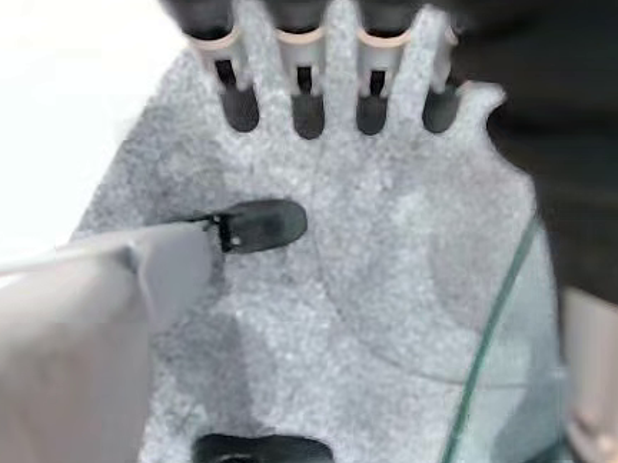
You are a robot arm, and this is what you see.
Depth reading at the spot at pixel 328,370? Measure in cm. 65.3 cm
Camera distance of the spot at pixel 118,43? Measure in cm. 62.2 cm
camera to the spot at pixel 23,229 distance pls
Measure in cm. 63.5 cm
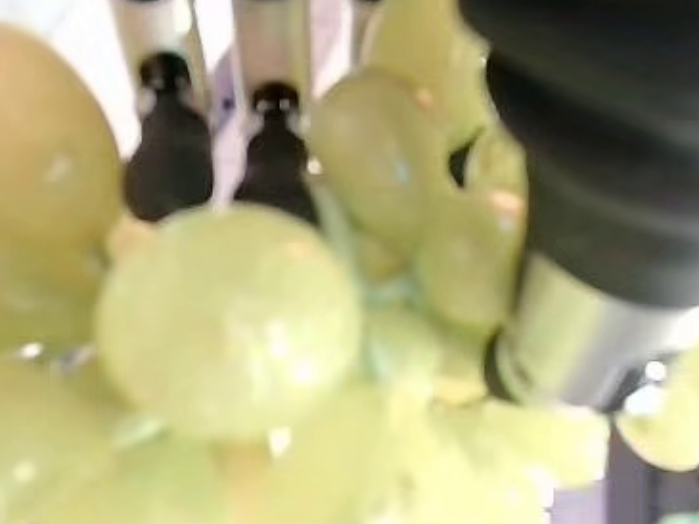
Depth reading at the spot at pixel 456,132? Measure in cm. 12.0 cm
Camera distance of the spot at pixel 563,144? Measure in cm. 5.8 cm
camera to the spot at pixel 429,226 distance pls
Measure in cm. 10.0 cm
